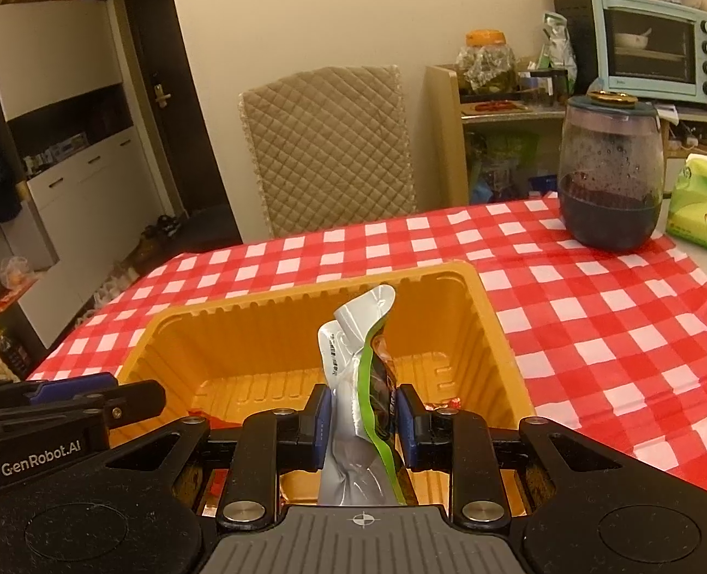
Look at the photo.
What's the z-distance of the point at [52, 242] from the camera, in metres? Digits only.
1.765
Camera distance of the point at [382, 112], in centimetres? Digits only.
98.4
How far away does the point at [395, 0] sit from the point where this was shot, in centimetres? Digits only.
99.0
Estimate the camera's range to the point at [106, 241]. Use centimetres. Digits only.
223.5
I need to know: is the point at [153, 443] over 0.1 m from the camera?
No.
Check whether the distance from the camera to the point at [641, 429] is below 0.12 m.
No.
